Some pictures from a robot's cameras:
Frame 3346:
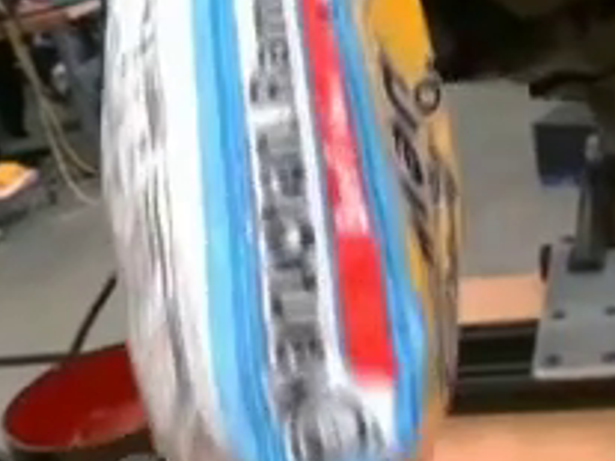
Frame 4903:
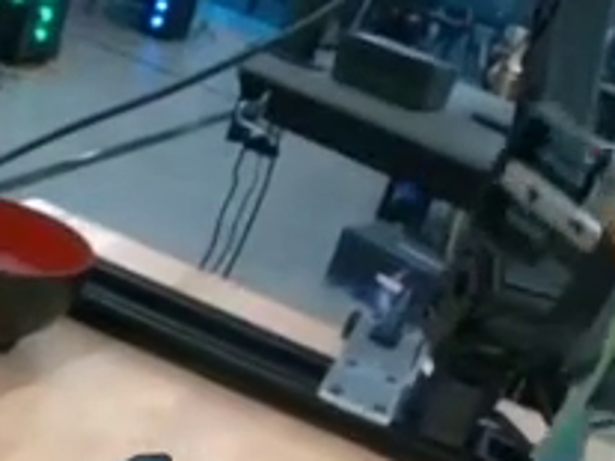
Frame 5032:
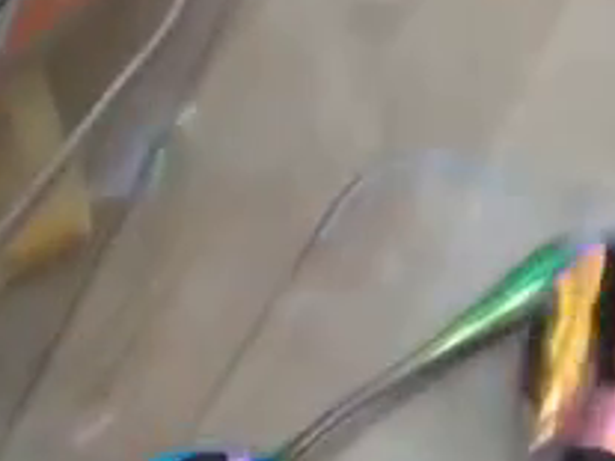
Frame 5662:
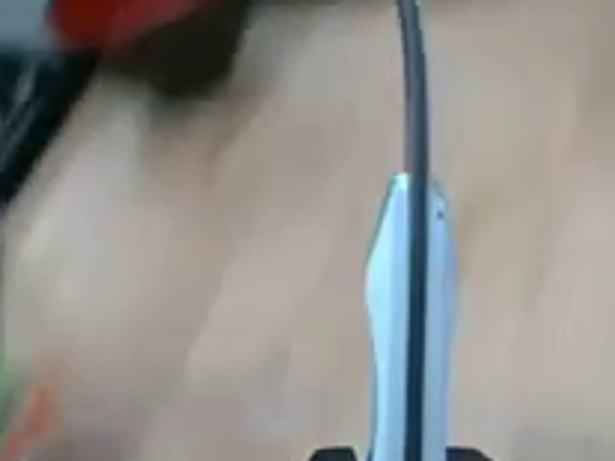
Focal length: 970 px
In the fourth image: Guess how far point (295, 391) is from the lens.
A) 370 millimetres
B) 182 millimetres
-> A
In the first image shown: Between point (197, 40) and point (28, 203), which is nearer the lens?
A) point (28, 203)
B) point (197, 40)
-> B
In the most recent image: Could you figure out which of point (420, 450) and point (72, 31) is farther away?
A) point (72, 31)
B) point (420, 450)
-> A
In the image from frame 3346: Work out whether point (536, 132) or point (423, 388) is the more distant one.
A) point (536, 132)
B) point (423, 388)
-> A
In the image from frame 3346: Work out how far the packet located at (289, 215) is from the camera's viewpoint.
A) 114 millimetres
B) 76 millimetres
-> A
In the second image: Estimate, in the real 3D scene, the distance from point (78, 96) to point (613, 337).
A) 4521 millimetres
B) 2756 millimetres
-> A
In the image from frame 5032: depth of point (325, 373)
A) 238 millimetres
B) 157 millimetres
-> A
